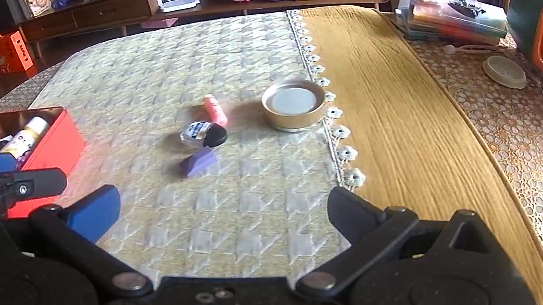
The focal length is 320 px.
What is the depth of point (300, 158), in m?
0.32
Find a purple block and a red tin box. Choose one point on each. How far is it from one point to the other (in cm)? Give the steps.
Purple block: pixel (202, 159), depth ≈ 32.9 cm
Red tin box: pixel (60, 147), depth ≈ 35.9 cm
Offset in the image plane ≈ 18.0 cm
Depth offset = 35.9 − 32.9 = 3.0 cm
Straight-line distance = √(offset in the image plane² + depth offset²) = √(18.0² + 3.0²) = 18.2 cm
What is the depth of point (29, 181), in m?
0.17
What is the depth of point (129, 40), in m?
0.66
